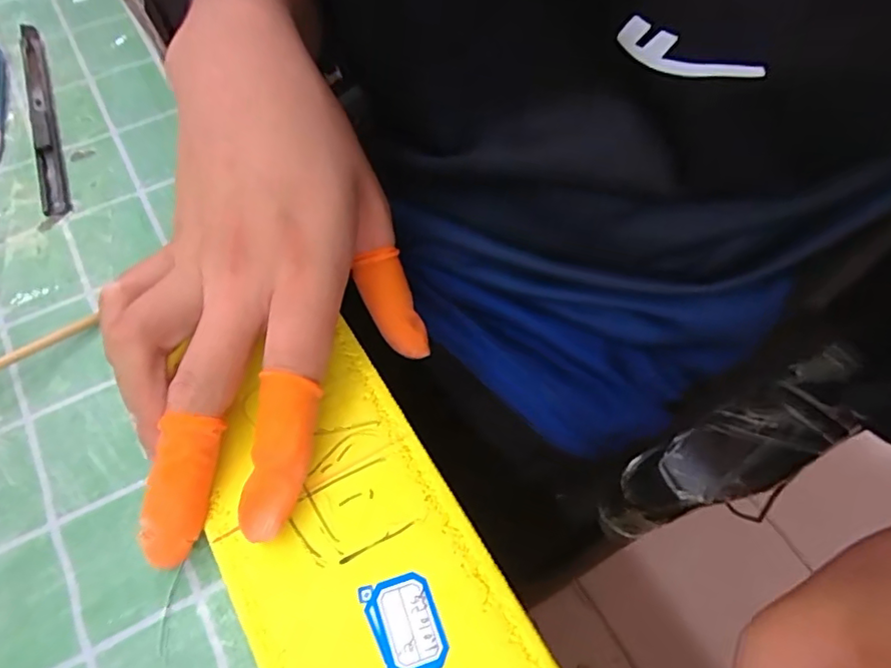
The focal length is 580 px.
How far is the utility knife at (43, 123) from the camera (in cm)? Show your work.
Edge pixels: (27, 24), (59, 219)
True size parallel to the image plane ~ 10.6 cm
Apparent size = sqrt((59 - 27)**2 + (219 - 24)**2) = 198 px
Depth = focal length * true size / apparent size = 580 * 10.6 / 198 = 31.1 cm
